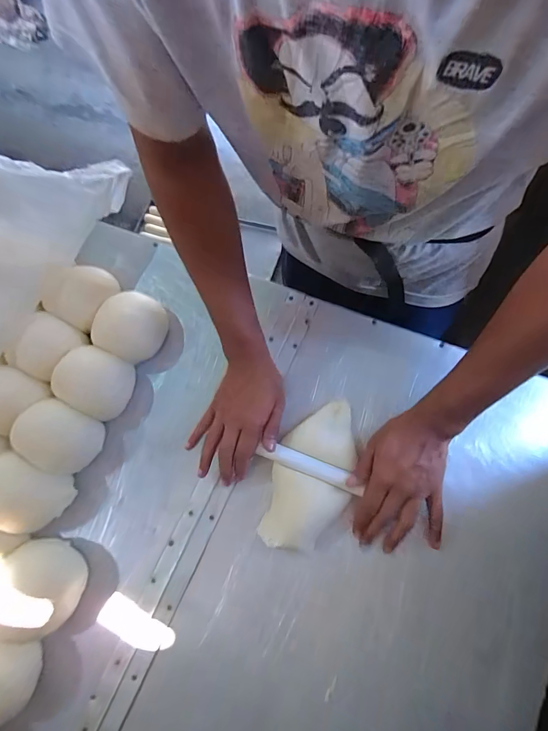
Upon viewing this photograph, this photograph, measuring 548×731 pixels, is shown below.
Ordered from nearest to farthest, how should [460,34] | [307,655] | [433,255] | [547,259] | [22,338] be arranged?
1. [460,34]
2. [547,259]
3. [307,655]
4. [433,255]
5. [22,338]

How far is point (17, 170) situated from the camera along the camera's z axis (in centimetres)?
71.4

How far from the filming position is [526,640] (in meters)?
0.381

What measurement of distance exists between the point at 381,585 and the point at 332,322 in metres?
0.350

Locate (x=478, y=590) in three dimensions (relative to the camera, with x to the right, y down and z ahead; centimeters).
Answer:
(23.5, 25.9, 40.7)

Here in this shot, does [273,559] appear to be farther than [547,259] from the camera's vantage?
Yes

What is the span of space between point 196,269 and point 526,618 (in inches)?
21.17

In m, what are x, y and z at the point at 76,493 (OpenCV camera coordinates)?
(-0.266, 0.174, 0.515)

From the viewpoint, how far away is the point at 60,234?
62.4 centimetres

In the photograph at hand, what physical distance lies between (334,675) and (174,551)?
0.238 meters

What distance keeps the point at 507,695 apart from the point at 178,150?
2.188 feet

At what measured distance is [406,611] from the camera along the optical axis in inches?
16.44

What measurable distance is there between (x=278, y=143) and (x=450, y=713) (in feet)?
2.012

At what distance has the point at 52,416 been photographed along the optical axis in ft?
1.748

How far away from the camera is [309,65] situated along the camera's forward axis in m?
0.249

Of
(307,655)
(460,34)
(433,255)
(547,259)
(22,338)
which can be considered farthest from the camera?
(22,338)

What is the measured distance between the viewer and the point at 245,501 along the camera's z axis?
48.8 centimetres

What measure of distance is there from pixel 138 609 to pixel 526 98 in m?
0.617

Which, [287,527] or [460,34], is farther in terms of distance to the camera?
[287,527]

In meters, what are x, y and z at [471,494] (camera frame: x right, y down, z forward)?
(0.248, 0.162, 0.448)

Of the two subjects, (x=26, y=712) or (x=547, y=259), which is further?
(x=26, y=712)

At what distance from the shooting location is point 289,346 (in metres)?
0.547

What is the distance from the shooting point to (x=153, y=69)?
29.2 cm
